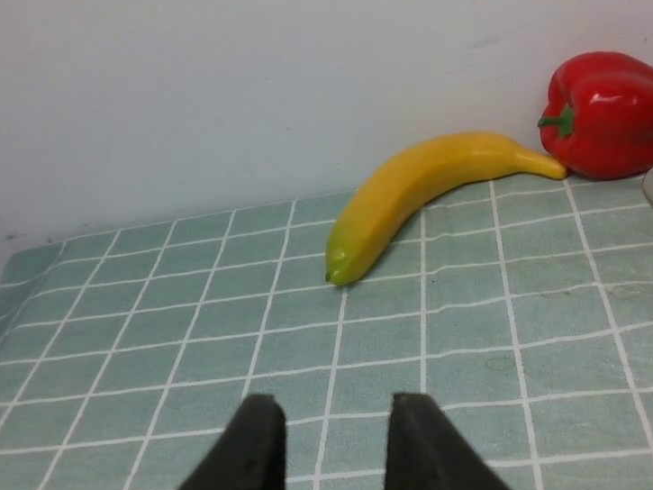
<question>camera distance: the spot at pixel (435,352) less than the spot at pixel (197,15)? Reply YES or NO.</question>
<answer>YES</answer>
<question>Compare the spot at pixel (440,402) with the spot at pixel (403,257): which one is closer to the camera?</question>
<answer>the spot at pixel (440,402)</answer>
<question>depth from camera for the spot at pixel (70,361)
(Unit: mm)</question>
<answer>472 mm</answer>
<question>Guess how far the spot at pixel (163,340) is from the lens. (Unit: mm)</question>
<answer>467 mm</answer>
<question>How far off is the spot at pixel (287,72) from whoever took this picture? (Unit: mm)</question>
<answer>539 mm</answer>
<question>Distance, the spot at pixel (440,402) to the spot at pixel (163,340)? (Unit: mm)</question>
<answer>178 mm</answer>
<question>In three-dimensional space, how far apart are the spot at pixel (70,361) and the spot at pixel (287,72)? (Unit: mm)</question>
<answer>230 mm</answer>
